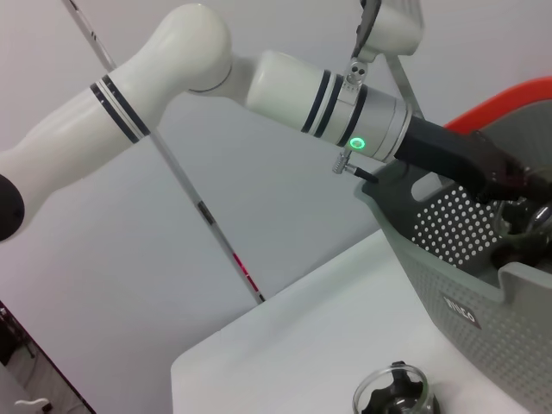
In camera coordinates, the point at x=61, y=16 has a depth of 733 millimeters.
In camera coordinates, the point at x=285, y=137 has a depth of 852 millimeters.
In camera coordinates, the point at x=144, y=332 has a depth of 911 millimeters.
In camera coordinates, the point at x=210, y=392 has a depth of 737 millimeters.
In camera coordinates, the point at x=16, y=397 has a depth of 2758 millimeters.
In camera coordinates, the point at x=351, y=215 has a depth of 914 millimeters.
